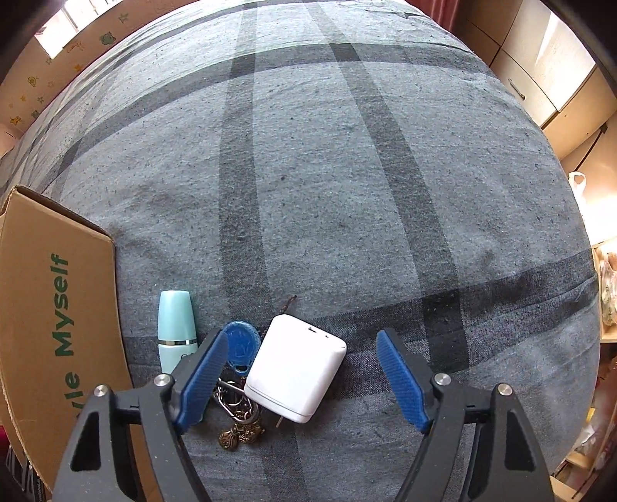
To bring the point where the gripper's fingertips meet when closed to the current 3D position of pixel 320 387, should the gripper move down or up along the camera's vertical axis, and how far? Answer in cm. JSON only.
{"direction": "down", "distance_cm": 2.3}

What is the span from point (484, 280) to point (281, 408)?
14.8 cm

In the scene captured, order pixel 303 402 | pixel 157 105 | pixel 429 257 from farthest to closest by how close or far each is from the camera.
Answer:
pixel 157 105, pixel 429 257, pixel 303 402

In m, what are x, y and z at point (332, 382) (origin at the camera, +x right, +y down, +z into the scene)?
(0.016, 0.066, 0.126)

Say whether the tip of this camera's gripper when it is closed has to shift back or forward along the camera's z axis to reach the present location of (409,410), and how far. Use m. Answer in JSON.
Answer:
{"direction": "back", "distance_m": 0.062}

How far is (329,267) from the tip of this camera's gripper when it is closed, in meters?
0.040

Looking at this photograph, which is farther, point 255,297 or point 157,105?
point 157,105

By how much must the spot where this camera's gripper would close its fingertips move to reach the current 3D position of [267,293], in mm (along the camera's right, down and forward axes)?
(-23, -22, 8)

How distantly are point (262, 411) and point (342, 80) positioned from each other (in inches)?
10.72

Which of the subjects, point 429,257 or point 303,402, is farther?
point 429,257

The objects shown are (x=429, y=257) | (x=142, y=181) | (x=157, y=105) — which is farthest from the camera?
(x=157, y=105)

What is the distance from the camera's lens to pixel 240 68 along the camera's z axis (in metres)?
0.184

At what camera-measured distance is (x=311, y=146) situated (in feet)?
0.507

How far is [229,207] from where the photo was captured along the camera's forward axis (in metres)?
0.150

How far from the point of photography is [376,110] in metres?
0.158

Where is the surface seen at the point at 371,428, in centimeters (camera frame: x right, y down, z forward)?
(4.1, 9.7, 11.6)

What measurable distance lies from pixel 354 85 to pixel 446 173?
0.117 meters

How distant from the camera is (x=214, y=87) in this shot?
18.1 centimetres

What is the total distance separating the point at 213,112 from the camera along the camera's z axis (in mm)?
172

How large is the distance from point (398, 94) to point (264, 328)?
22.4 centimetres

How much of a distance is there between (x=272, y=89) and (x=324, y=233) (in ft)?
0.502

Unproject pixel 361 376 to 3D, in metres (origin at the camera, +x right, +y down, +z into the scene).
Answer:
(0.033, 0.062, 0.124)

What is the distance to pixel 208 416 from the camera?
0.126 metres

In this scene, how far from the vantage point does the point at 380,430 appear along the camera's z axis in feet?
0.379

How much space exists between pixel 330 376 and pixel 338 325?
0.102ft

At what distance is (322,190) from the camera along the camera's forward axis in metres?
0.147

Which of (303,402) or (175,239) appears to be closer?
(303,402)
